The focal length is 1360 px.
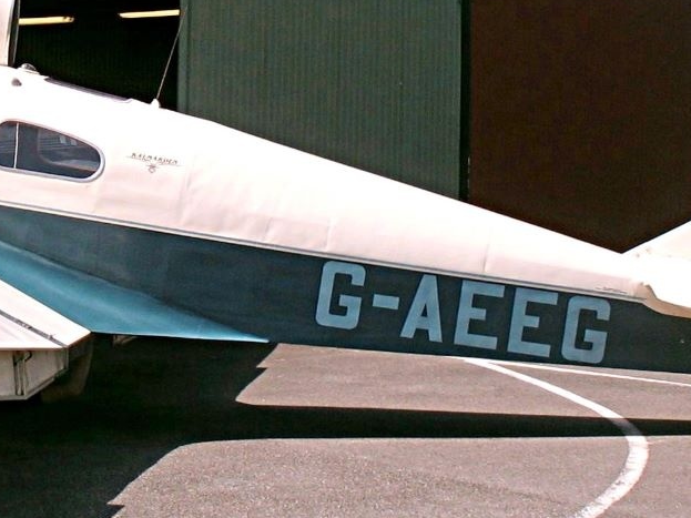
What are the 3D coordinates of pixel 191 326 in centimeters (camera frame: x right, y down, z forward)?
(-104, 46, 918)

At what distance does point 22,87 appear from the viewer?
31.2 ft

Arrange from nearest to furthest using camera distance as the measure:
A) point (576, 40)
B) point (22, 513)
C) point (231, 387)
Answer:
point (22, 513) → point (231, 387) → point (576, 40)

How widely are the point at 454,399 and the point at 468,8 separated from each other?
24.2 ft

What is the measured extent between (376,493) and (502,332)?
5.35 ft

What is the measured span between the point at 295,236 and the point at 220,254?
1.72 ft

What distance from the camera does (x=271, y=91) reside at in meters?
15.5

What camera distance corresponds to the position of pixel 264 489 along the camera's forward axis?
314 inches

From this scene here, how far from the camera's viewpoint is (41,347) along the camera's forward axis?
7968mm

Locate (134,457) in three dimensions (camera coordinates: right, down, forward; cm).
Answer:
(-134, 126, 870)

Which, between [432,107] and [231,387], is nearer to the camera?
[231,387]

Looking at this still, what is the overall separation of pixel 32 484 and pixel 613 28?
12.4m

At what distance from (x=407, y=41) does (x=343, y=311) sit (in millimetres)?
8075

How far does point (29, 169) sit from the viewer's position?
30.3 ft

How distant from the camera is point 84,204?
30.2 feet

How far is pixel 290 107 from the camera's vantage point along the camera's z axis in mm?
15662

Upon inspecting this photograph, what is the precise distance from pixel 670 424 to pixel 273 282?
10.4 ft

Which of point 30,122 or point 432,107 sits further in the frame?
point 432,107

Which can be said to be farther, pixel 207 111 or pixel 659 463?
pixel 207 111

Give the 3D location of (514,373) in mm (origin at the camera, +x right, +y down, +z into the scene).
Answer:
(1474, 1002, 12732)

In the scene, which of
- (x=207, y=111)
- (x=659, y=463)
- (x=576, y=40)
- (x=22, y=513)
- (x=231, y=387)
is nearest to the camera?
(x=22, y=513)

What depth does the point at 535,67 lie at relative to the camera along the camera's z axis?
17650 mm

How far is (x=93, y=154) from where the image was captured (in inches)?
364
